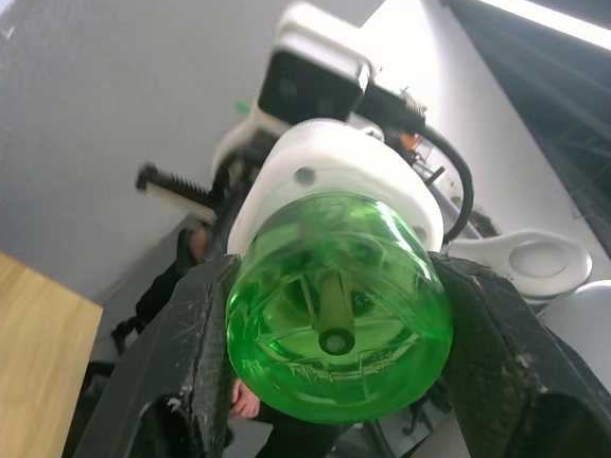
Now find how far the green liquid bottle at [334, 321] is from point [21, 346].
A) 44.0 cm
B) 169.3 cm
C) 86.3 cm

A) 44.0 cm

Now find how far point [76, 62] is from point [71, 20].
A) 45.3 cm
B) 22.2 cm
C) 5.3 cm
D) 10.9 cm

C) 5.3 cm

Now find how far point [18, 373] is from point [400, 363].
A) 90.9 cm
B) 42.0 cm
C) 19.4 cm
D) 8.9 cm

B) 42.0 cm

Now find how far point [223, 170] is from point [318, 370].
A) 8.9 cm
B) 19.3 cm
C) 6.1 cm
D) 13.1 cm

D) 13.1 cm

